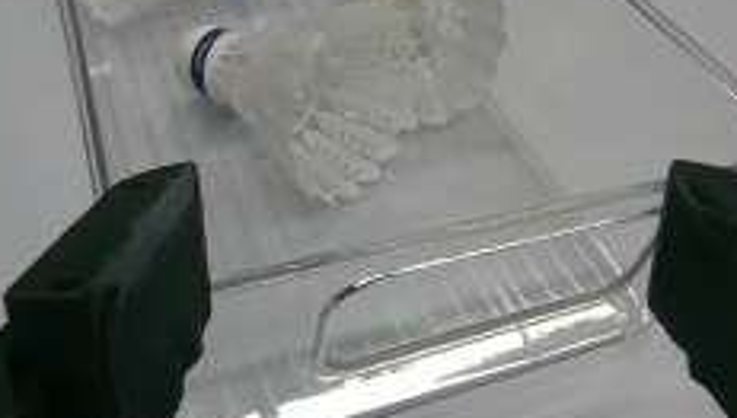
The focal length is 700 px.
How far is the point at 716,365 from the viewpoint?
0.09m

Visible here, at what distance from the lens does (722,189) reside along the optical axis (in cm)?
9.3

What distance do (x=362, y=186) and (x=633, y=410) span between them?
113mm

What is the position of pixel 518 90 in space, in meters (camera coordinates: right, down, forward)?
(0.064, -0.050, 0.298)

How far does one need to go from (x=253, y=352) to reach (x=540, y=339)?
8.6cm

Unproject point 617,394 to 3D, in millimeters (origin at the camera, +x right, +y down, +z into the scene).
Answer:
(73, 55, 200)

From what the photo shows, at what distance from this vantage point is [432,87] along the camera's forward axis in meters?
0.26

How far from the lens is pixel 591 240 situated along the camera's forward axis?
24.1 cm

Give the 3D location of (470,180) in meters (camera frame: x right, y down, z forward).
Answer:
(0.037, -0.010, 0.254)

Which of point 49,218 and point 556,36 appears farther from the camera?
point 556,36

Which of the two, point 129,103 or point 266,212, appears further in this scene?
point 129,103

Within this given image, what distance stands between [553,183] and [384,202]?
6.7 centimetres

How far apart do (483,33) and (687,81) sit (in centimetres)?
13.1

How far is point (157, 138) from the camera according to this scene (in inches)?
9.67

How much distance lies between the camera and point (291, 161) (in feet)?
0.68

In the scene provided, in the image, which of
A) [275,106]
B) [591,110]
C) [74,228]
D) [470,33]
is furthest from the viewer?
[591,110]

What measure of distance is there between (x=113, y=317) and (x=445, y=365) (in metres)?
0.14

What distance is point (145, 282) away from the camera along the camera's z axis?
81 millimetres

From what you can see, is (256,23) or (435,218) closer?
(435,218)

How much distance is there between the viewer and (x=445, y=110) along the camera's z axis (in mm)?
263

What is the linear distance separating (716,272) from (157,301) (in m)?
0.07

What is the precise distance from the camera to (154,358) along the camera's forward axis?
8.4 cm

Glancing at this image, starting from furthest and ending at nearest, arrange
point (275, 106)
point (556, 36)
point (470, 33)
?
point (556, 36), point (470, 33), point (275, 106)
